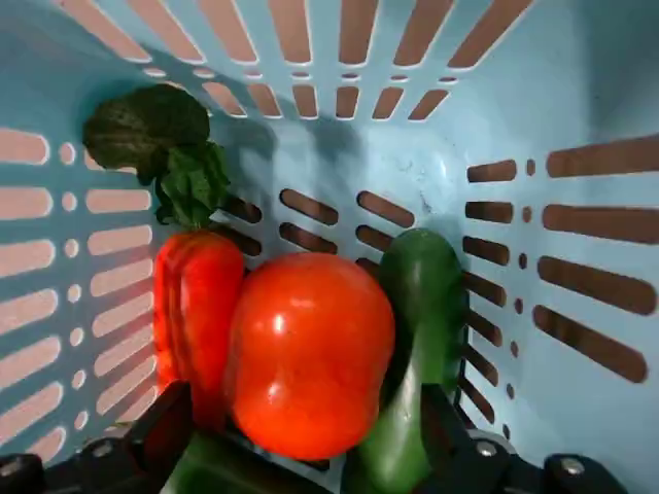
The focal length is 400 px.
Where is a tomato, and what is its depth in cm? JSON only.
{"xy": [312, 326], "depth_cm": 14.8}
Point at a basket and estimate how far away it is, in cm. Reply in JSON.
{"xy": [492, 124], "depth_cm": 16.4}
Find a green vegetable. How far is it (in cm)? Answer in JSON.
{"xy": [419, 267], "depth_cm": 18.4}
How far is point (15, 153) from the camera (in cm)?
11.7
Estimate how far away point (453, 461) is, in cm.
9.4
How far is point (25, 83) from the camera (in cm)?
11.3
